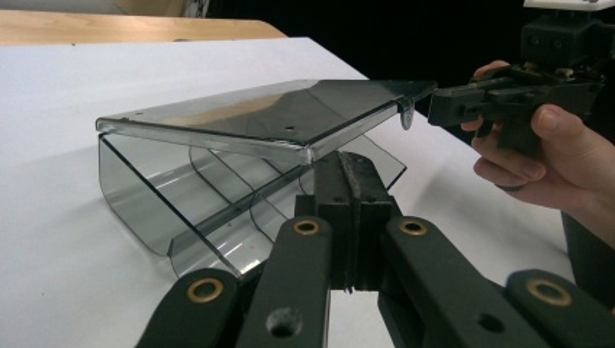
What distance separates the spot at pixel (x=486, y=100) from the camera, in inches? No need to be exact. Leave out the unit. 10
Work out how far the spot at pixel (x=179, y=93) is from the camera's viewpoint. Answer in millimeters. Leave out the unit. 288
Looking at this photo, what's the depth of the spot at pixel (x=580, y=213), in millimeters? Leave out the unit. 307
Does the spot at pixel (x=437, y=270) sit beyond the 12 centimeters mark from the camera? no
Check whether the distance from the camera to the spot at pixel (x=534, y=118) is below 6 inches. no
